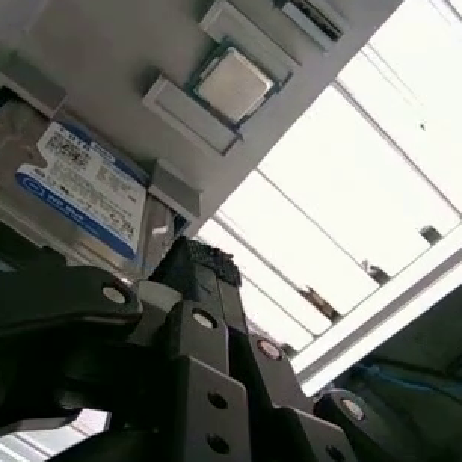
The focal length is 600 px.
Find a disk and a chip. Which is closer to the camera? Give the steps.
Disk: pixel (73, 181), depth ≈ 26.6 cm
Chip: pixel (230, 82), depth ≈ 31.1 cm
Depths: 26.6 < 31.1
Closer to the camera: disk
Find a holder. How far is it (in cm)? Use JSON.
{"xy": [130, 24], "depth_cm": 30.7}
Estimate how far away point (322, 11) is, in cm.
28.1
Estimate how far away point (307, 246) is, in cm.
37.9
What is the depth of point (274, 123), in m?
0.329
